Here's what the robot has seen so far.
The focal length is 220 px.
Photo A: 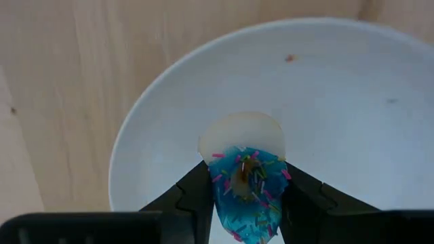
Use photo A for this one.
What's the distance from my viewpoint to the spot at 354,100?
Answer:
roughly 10.1 cm
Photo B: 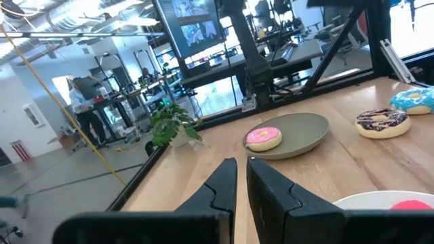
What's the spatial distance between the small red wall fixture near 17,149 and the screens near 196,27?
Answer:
roughly 538.7 cm
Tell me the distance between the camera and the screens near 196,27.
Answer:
roughly 136.5 cm
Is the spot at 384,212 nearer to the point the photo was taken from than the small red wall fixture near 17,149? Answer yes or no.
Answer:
yes
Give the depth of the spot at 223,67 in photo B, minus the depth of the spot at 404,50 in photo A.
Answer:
117.8 cm
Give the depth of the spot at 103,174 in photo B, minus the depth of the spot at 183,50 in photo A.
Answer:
286.2 cm
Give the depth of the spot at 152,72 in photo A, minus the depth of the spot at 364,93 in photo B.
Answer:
-47.9 cm
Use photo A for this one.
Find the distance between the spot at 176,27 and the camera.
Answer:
roughly 10.8 cm
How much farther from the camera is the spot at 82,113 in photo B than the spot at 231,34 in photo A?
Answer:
372.2 cm
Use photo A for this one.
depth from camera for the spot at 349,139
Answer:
roughly 10.9 cm
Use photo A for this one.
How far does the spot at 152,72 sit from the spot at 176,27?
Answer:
roughly 2.6 cm
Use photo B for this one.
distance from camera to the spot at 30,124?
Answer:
roughly 455.2 cm
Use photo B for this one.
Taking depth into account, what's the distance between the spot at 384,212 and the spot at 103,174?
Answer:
roughly 340.5 cm
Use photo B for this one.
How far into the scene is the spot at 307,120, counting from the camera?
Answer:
roughly 53.1 cm
